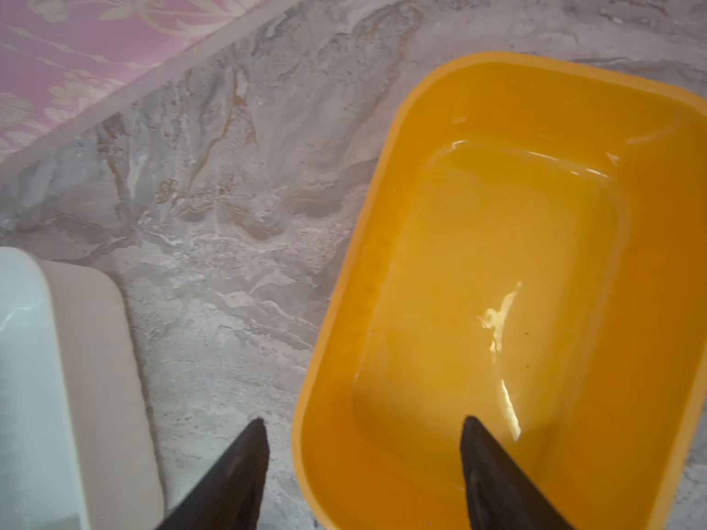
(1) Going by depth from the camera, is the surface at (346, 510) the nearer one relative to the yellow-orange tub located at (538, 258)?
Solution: yes
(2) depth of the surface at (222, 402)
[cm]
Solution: roughly 24.2 cm
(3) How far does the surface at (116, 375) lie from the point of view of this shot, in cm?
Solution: roughly 23.1 cm
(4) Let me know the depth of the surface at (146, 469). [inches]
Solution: roughly 9.2 in
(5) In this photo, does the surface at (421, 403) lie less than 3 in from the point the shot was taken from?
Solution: no
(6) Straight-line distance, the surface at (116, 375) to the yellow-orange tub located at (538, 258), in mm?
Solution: roughly 307 mm
